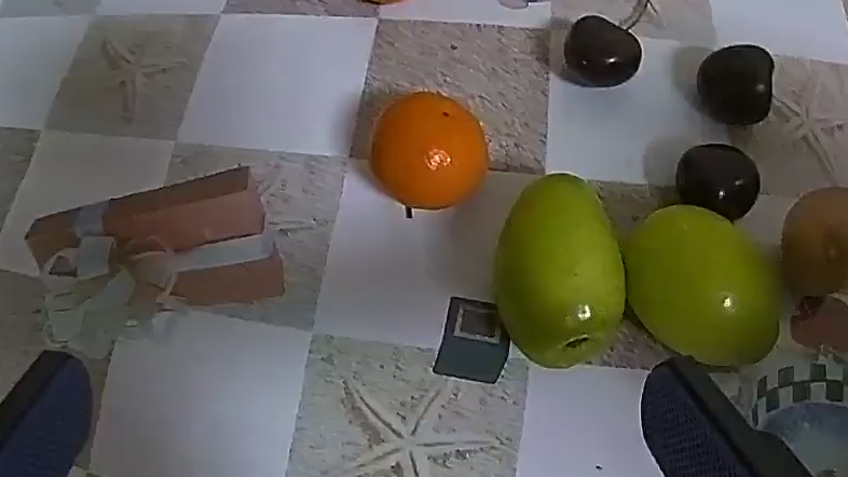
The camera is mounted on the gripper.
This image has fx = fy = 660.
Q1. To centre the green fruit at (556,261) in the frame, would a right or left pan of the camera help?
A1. right

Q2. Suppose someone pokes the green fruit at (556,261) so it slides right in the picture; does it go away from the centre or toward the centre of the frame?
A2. away from the centre

